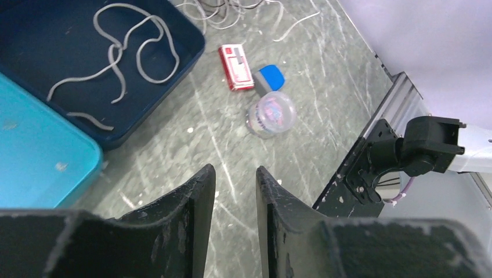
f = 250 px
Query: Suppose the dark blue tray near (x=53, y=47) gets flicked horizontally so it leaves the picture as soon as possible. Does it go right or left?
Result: left
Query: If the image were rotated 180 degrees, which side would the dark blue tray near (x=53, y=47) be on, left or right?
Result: right
